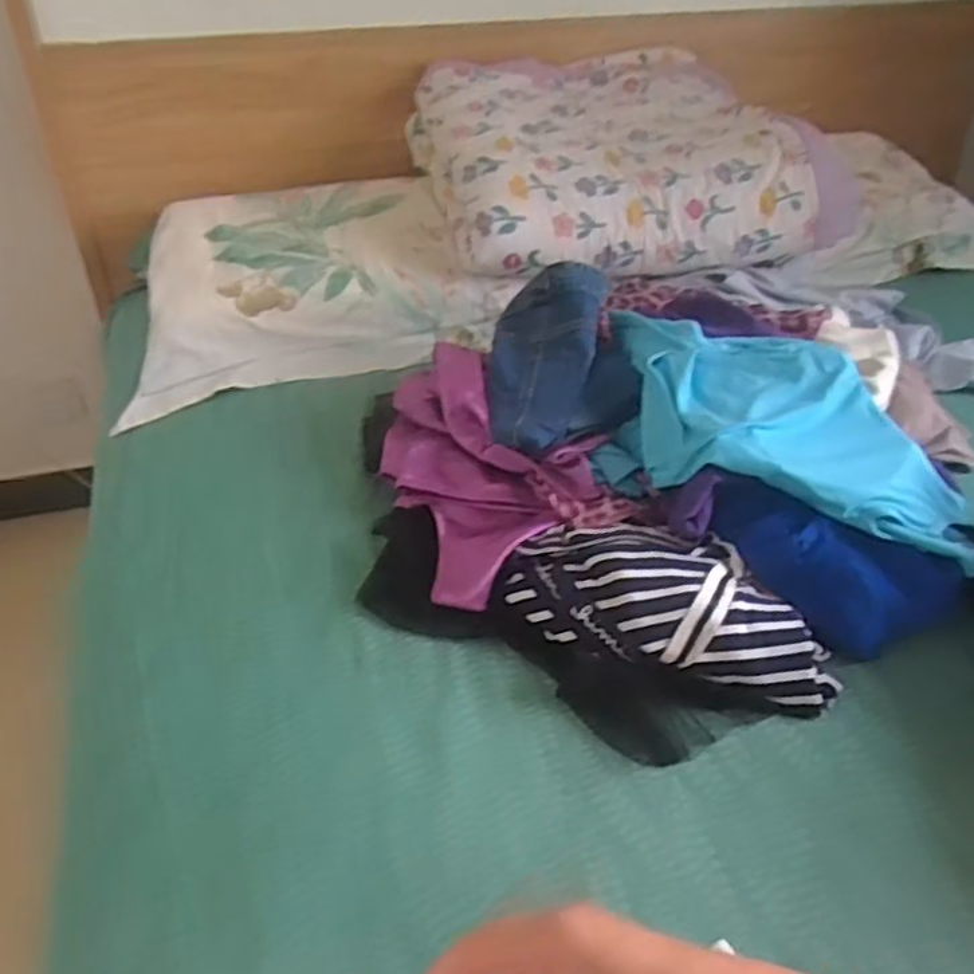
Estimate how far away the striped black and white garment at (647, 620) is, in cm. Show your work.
Edge pixels: (494, 584), (842, 688)
Physical size ≈ 30.2 cm
Size in pixels = √((842 - 494)² + (688 - 584)²) = 363 px
Focal length ≈ 830 px
Distance = focal length · physical size / size in pixels = 830 · 30.2 / 363 = 69.1 cm
